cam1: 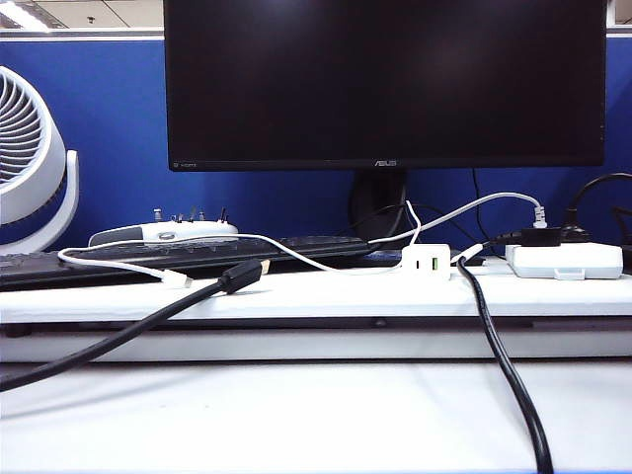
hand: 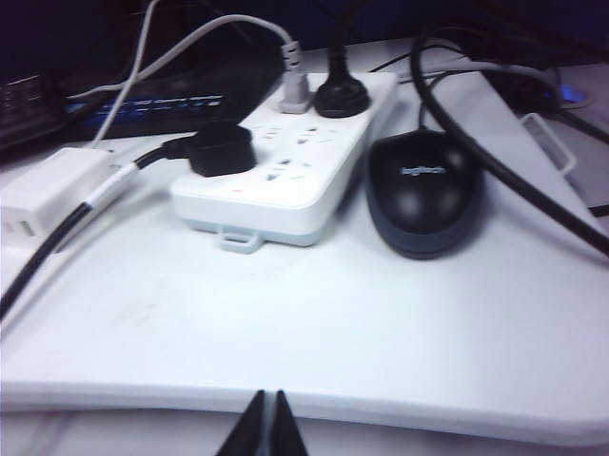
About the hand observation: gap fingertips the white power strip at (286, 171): 6.0 inches.
